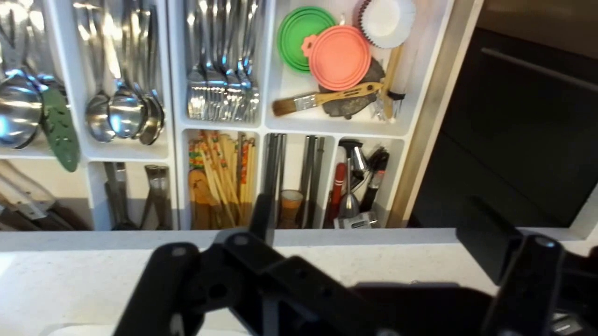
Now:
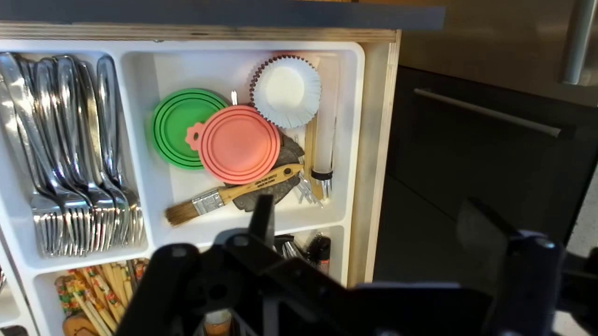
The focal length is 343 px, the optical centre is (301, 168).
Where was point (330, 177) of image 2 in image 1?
[402, 98]
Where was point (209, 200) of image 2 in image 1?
[306, 100]
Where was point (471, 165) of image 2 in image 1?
[520, 122]
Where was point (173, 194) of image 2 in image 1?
[281, 90]
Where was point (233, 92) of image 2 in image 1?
[342, 15]
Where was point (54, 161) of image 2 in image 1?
[210, 46]
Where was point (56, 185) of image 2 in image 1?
[208, 65]
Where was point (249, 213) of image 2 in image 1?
[333, 117]
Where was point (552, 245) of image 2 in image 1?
on the gripper
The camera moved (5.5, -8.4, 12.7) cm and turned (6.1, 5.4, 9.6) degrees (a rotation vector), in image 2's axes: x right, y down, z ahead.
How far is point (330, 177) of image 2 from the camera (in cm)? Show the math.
In image 1: (402, 98)
Lens distortion: small
With the camera's turn undone = (402, 98) rotated by (-6.1, -5.4, -9.6) degrees = (357, 124)
Parallax in y = 124 - 177 = -53 px
Pixels from centre = 124 - 168 = -44 px
Depth = (focal length · move down - pixels from centre · move ahead) / parallax = (343 · (-8.4) - (-44) · 12.7) / (-53) = (-2881.2 - (-558.8)) / (-53) = -2322.4 / (-53) = 43.8 cm
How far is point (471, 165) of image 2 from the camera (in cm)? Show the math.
In image 1: (520, 122)
Lens distortion: small
With the camera's turn undone = (520, 122) rotated by (-6.1, -5.4, -9.6) degrees = (468, 129)
Parallax in y = 129 - 165 = -36 px
Pixels from centre = 129 - 168 = -39 px
Depth = (focal length · move down - pixels from centre · move ahead) / parallax = (343 · (-8.4) - (-39) · 12.7) / (-36) = (-2881.2 - (-495.3)) / (-36) = -2385.9 / (-36) = 66.3 cm
